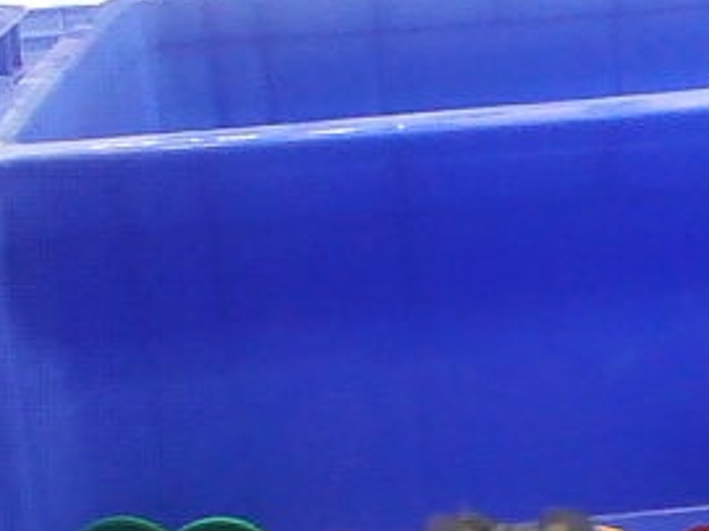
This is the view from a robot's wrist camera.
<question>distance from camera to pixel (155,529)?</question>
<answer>about 0.438 meters</answer>
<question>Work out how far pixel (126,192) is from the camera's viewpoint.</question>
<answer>about 0.425 meters</answer>
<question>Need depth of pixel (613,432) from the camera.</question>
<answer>about 0.457 meters</answer>
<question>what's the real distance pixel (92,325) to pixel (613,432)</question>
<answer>about 0.185 meters</answer>
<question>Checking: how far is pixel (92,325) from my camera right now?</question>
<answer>about 0.439 meters</answer>
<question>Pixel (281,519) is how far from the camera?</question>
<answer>about 0.468 meters</answer>
